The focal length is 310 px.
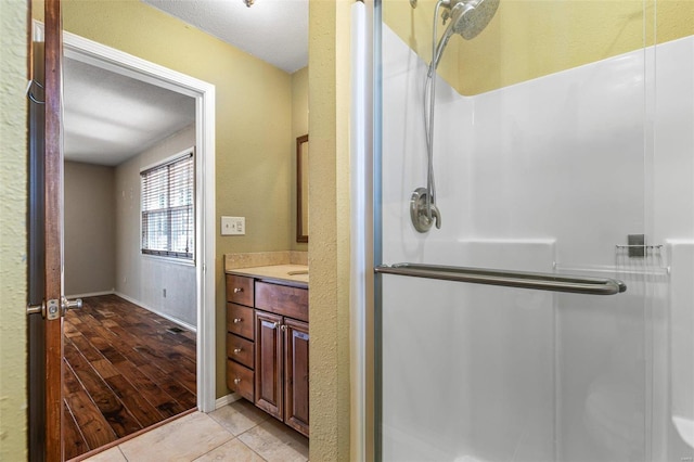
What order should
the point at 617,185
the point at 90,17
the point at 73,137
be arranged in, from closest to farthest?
the point at 617,185, the point at 90,17, the point at 73,137

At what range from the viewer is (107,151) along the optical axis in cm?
479

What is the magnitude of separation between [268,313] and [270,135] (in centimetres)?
133

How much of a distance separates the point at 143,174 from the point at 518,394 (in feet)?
17.4

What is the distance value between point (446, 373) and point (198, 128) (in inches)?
76.1

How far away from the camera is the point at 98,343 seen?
3.14 m

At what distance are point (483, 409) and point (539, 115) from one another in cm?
126

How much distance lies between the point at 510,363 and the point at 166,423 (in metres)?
1.87

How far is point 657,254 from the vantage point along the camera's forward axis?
1055 mm

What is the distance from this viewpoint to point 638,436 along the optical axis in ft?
3.41

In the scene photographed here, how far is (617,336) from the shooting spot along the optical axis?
1.10m

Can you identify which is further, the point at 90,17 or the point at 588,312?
the point at 90,17

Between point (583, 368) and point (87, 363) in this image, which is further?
point (87, 363)

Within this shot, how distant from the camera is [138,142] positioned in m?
4.39

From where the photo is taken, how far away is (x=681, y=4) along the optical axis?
42.9 inches

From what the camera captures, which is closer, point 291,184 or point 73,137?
point 291,184

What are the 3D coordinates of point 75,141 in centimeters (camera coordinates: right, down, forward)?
(-374, -123, 431)

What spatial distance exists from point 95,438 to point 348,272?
1804 millimetres

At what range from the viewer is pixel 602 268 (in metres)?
1.16

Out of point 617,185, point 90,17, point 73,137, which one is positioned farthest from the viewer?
point 73,137

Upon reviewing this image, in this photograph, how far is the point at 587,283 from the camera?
0.94 m

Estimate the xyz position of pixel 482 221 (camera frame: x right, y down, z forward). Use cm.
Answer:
(62, -4, 143)

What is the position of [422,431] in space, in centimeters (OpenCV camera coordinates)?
(28, 75, 118)
